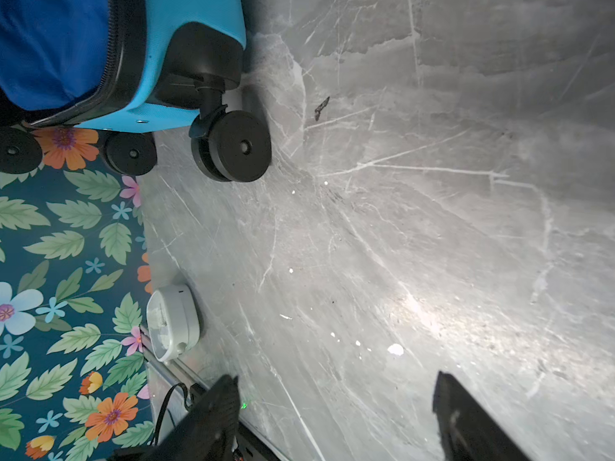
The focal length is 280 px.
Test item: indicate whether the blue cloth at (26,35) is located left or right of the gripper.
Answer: left
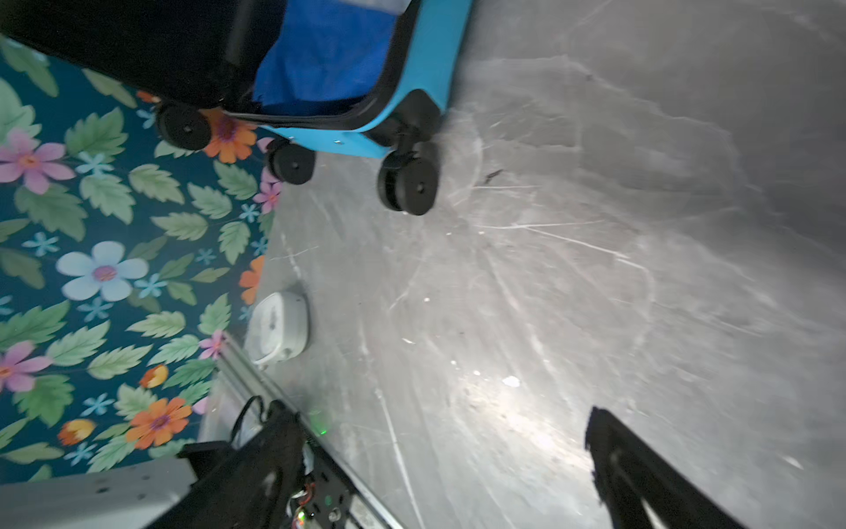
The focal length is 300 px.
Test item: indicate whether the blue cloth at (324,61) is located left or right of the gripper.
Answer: left
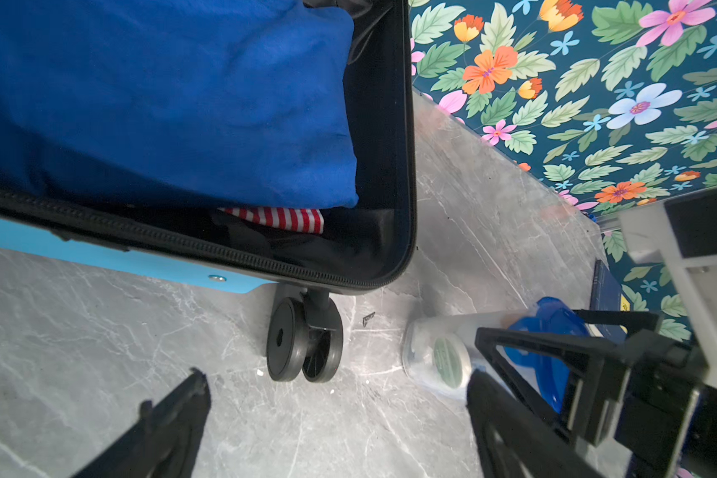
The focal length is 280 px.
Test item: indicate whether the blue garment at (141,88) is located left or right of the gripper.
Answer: left
